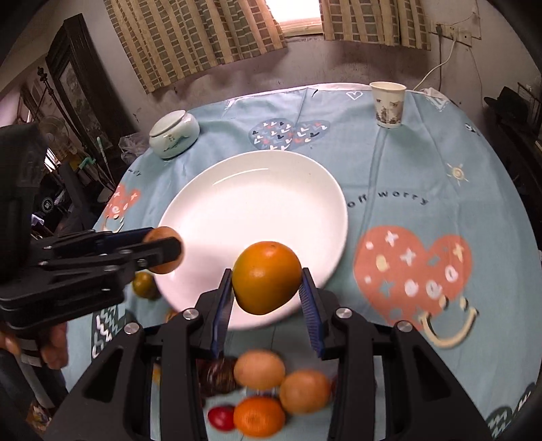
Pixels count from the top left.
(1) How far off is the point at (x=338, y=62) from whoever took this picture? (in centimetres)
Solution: 73.4
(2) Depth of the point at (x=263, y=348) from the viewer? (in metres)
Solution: 0.182
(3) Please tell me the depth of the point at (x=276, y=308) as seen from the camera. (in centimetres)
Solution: 10.4
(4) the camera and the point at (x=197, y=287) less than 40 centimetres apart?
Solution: yes
